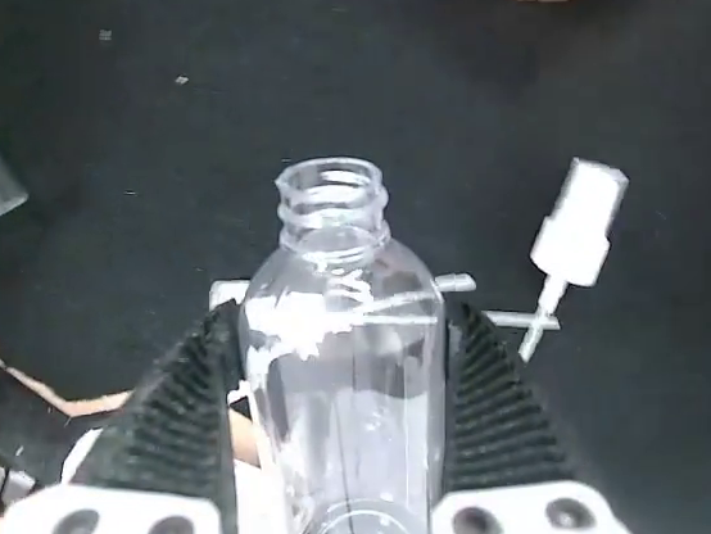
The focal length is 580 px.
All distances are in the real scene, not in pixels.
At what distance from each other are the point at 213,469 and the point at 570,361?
0.640 feet

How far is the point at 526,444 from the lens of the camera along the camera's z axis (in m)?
0.091

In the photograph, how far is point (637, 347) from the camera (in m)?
0.246

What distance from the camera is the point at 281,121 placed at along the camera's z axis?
0.690 ft

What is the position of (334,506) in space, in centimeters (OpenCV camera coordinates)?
(-0.4, 4.8, 12.0)

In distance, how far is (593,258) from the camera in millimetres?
217

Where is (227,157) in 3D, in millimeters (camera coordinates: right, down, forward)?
(-47, -41, 216)

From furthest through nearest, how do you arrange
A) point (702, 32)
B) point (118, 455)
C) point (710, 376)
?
point (710, 376)
point (702, 32)
point (118, 455)

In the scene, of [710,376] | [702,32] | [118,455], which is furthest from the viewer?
[710,376]

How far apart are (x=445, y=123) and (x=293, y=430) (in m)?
0.133

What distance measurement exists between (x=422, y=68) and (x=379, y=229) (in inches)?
4.29

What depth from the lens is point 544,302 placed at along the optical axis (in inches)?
9.36

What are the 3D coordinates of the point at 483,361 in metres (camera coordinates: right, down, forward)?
(0.024, 0.018, 0.110)

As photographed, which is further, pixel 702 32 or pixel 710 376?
pixel 710 376

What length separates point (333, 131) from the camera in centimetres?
21.1

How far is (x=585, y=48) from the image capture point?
0.197 meters

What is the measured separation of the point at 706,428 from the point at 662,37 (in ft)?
0.567

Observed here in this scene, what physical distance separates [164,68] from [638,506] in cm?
28.4

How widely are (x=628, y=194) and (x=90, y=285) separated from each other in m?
0.214

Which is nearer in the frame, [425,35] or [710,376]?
[425,35]

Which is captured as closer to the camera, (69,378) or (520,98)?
(520,98)

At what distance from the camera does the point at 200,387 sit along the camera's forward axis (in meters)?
0.106

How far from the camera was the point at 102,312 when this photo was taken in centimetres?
24.4
